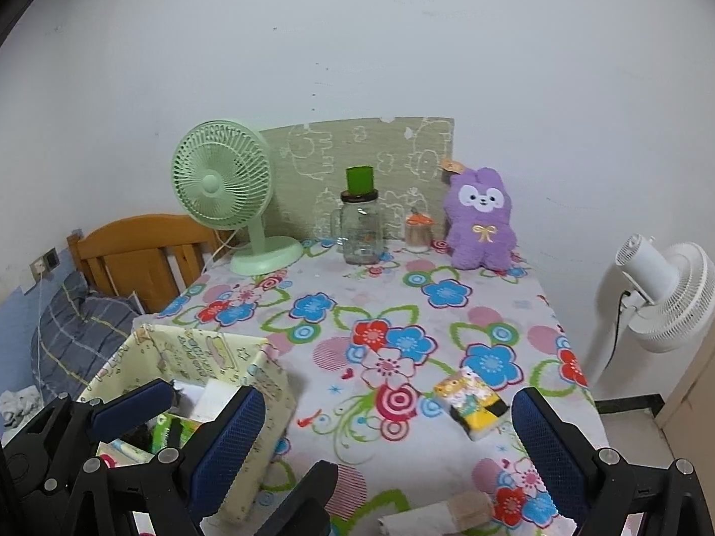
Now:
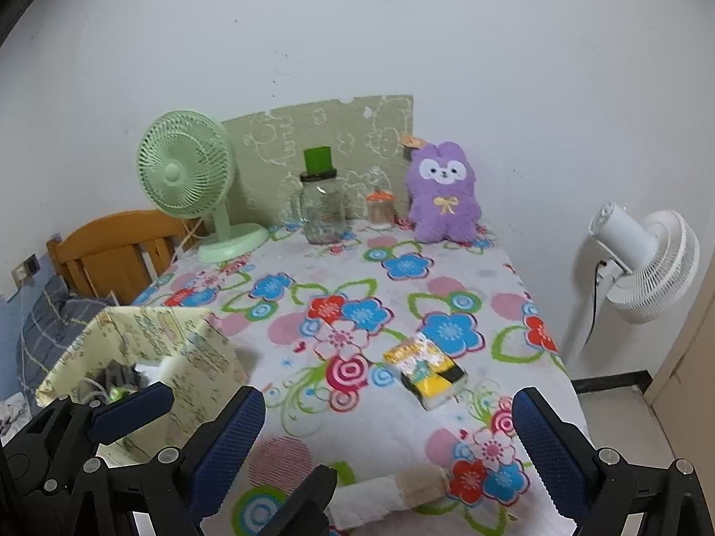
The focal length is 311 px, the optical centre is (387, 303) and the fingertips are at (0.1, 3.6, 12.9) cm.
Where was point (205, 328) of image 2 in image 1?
[264, 360]
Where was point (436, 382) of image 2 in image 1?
[484, 416]
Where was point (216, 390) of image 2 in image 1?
[271, 418]
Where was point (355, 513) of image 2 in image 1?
out of view
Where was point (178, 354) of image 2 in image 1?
[227, 379]
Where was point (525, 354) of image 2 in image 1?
[560, 388]
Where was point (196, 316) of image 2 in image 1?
[251, 345]
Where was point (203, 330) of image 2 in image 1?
[262, 361]
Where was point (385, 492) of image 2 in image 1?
[439, 518]
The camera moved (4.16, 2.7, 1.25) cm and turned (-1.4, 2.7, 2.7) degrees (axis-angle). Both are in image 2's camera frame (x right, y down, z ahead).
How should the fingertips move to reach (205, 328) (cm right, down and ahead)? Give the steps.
Match in image 1: (264, 360)
Lens distortion: too large to triangulate
Depth ≈ 24.0 cm
Right of the camera ≈ -16.0 cm
Down from the camera ≈ 2.2 cm
Offset = (right, down, depth) − fingertips = (-16.0, 2.2, 24.0) − (0.1, 3.6, 12.9) = (-16.1, -1.4, 11.1) cm
Between the fingers? no
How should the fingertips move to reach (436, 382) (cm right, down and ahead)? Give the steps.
Match in image 1: (484, 416)
Lens distortion: too large to triangulate
Depth ≈ 27.1 cm
Right of the camera ≈ 4.4 cm
Down from the camera ≈ 7.1 cm
Offset = (right, down, depth) − fingertips = (4.4, 7.1, 27.1) − (0.1, 3.6, 12.9) = (4.3, 3.5, 14.2) cm
Between the fingers? no
